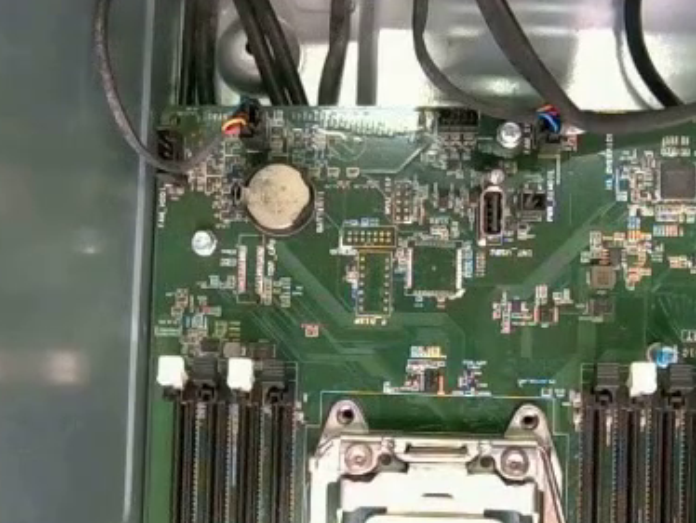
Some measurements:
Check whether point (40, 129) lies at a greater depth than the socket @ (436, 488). no
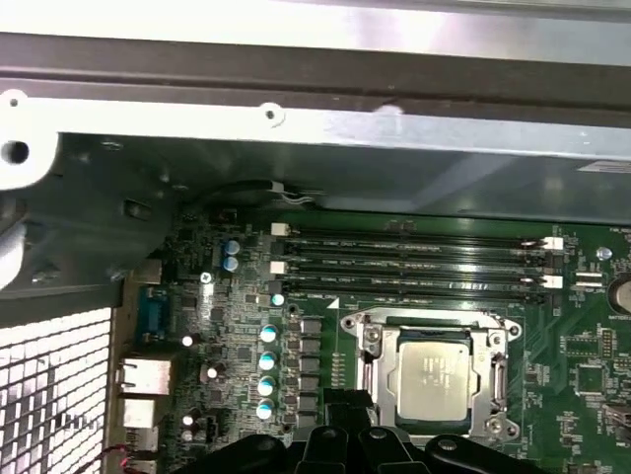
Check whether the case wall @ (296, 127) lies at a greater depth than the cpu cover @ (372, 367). no
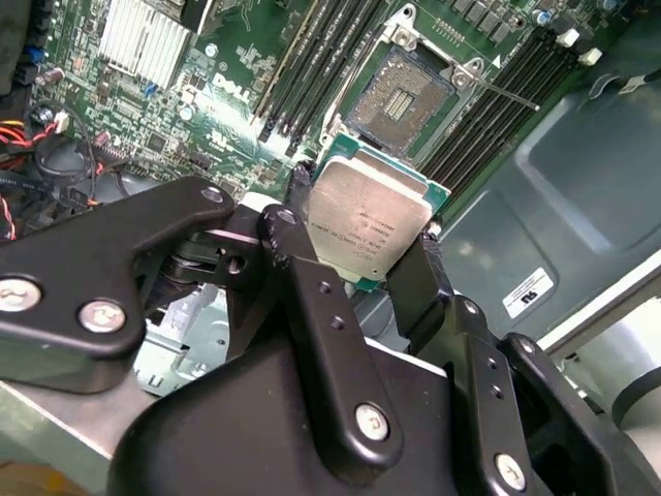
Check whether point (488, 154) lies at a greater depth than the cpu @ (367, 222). yes
